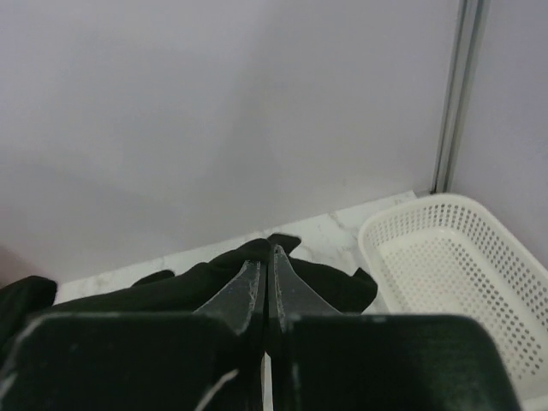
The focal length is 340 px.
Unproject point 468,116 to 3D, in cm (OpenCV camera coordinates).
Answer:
(35.4, -16.3, 59.8)

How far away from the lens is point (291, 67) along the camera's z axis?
53.8 cm

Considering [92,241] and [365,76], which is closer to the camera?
[365,76]

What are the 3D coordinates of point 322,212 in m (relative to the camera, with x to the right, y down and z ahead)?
(0.118, 0.015, 0.789)

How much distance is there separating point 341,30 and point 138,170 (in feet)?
1.419

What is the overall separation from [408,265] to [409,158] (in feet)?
0.739

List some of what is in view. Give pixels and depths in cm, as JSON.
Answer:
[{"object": "white basket", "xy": [454, 256], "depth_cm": 63.8}]

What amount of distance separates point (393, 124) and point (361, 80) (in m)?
0.122

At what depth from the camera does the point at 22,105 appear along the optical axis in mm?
520

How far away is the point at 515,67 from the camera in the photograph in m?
0.459

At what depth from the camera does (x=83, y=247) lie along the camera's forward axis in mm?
758

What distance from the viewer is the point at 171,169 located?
2.111 feet

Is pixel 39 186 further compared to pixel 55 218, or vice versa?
pixel 55 218

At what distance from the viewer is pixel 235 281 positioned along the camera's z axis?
0.100 m

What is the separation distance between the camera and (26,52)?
1.544 feet

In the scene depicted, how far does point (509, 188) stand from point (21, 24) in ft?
2.514

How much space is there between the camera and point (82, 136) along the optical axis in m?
0.571

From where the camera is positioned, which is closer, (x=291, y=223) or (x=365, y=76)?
(x=365, y=76)
